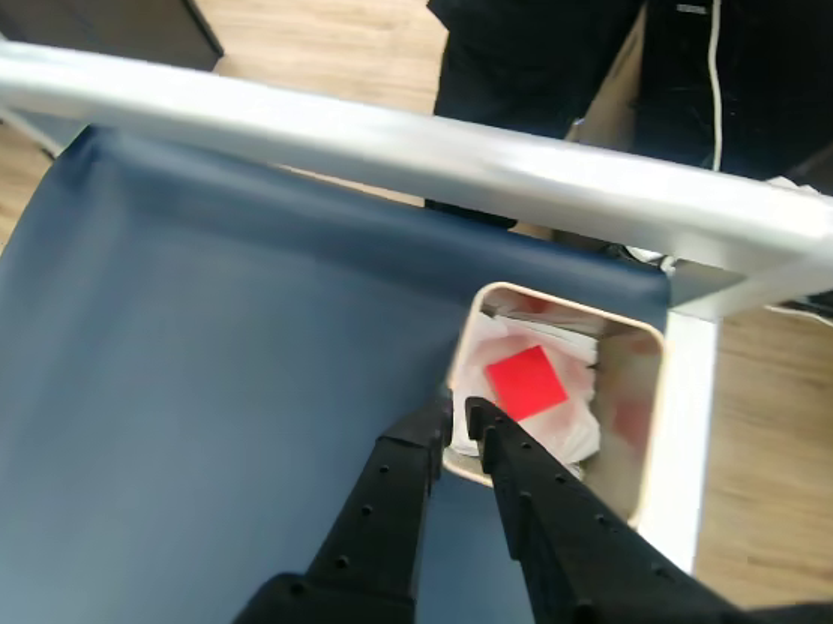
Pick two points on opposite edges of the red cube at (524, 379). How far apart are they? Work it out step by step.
Actual size ~ 3.0 cm
Opposite edges: (513, 355), (539, 412)
Size in the image = sqrt((539 - 513)**2 + (412 - 355)**2) = 63 px
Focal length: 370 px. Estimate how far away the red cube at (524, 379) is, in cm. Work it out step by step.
Distance from the camera = focal length * actual size / size in the image = 370 * 3.0 / 63 = 17.6 cm
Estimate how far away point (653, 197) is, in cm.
14.2
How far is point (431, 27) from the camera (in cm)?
132.3
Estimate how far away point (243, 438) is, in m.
0.222
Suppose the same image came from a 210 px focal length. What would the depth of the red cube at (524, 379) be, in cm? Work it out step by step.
Distance from the camera = focal length * actual size / size in the image = 210 * 3.0 / 63 = 10.0 cm
